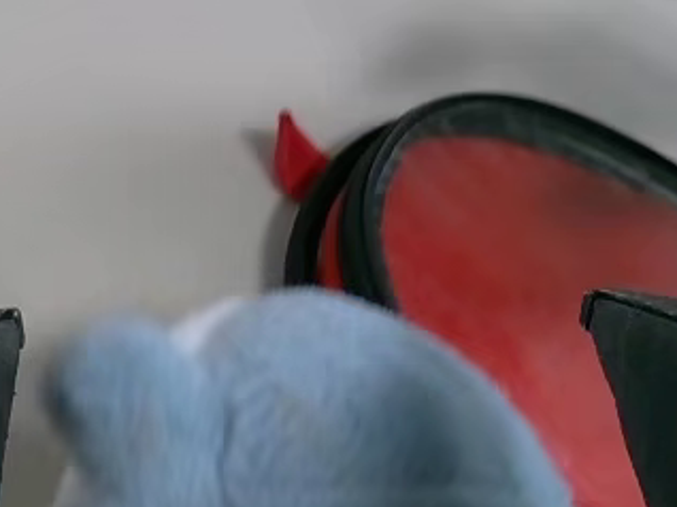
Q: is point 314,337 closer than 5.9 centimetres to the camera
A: no
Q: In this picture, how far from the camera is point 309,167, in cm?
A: 24.0 centimetres
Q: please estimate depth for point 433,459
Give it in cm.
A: 10.8 centimetres
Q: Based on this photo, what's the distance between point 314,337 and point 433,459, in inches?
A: 0.9 inches
